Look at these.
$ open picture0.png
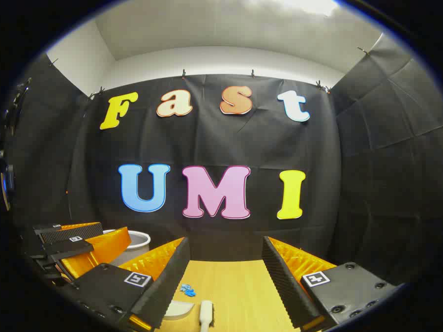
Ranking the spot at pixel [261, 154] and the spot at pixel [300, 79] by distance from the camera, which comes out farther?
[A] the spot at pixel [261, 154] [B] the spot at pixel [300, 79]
[B]
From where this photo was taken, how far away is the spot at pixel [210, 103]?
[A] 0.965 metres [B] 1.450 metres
[A]
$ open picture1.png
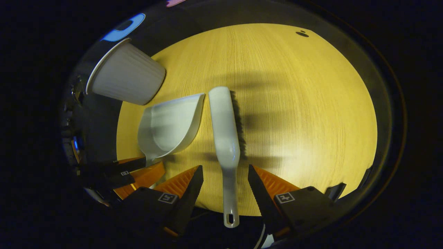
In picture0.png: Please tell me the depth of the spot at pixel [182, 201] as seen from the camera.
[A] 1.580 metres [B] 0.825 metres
[B]
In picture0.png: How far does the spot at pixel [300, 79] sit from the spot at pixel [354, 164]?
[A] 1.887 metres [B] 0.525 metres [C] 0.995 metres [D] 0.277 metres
[C]
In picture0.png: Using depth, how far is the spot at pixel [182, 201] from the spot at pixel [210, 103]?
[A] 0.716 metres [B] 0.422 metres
[A]
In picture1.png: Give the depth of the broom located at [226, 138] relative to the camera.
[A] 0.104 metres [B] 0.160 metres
[B]
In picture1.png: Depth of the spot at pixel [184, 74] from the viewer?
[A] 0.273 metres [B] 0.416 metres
[A]
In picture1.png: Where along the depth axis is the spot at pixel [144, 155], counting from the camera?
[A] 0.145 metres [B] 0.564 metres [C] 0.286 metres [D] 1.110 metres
[C]
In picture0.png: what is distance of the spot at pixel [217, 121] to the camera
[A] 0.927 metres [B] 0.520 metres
[A]
